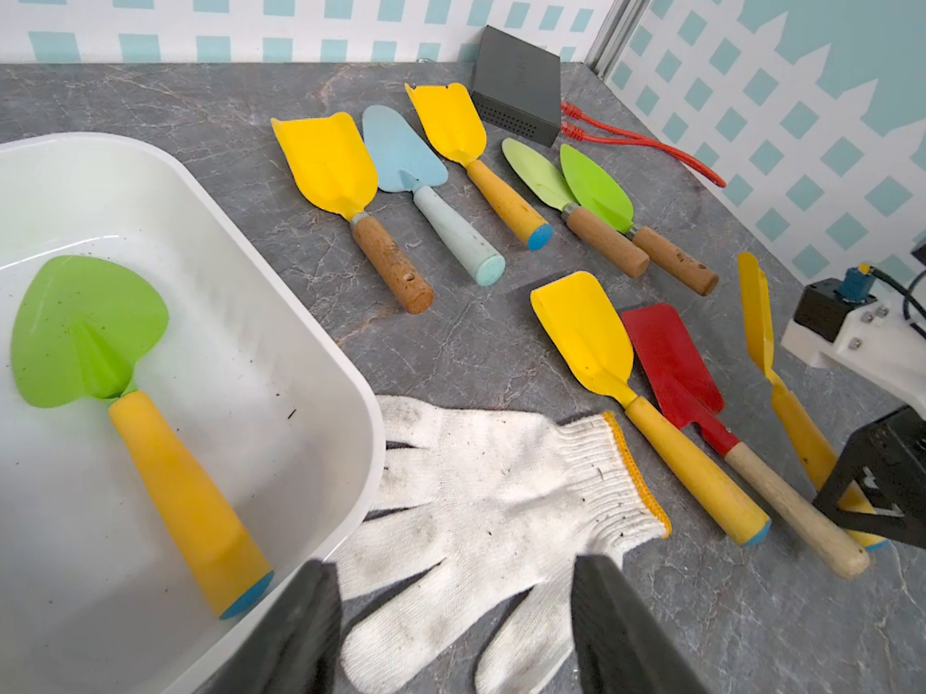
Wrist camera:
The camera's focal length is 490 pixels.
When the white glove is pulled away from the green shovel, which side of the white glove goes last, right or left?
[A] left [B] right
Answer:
A
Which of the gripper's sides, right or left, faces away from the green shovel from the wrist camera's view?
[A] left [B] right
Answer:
B
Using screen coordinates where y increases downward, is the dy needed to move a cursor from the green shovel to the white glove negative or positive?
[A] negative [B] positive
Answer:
B
